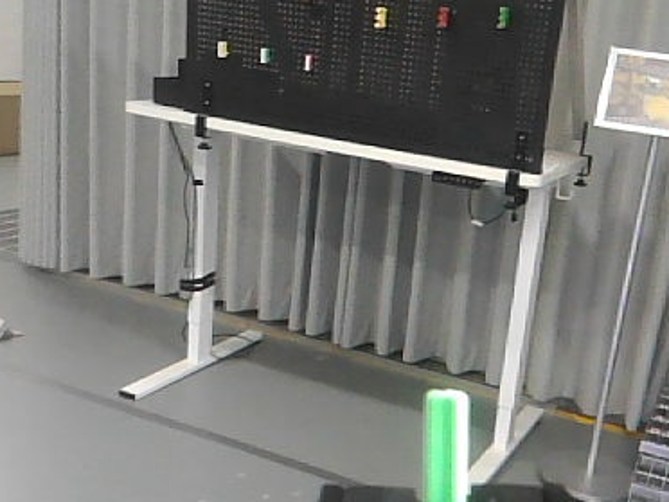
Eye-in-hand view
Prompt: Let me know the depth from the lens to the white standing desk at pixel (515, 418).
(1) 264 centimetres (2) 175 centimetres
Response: (1) 264 centimetres

